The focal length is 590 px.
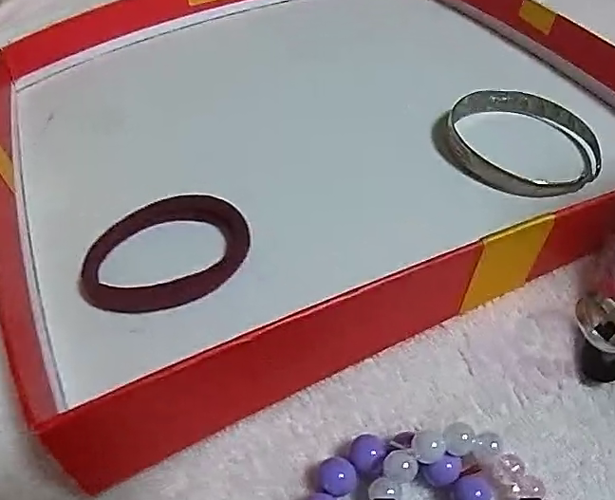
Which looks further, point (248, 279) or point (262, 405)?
point (248, 279)

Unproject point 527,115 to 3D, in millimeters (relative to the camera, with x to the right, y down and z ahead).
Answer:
(91, -61, 236)

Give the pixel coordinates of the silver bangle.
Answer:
(515,152)

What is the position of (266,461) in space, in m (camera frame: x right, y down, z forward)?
(-0.011, 0.051, 0.136)

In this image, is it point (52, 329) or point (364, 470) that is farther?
point (52, 329)

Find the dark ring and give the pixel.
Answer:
(165, 251)

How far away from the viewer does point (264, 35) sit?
30.3cm

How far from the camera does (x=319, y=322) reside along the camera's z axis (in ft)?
0.43

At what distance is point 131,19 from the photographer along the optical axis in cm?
31.4

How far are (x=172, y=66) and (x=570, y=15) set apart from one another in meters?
0.27

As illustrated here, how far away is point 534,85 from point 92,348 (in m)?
0.22

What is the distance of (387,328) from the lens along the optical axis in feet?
0.48

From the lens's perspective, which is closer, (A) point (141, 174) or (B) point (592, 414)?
(B) point (592, 414)

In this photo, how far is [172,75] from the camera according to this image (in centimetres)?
27.6

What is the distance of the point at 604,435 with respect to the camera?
0.13 m

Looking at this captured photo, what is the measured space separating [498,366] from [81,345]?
0.12 metres

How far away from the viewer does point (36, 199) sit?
0.22 m

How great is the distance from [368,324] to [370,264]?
0.117 ft

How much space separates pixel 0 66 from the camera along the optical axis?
27.4cm
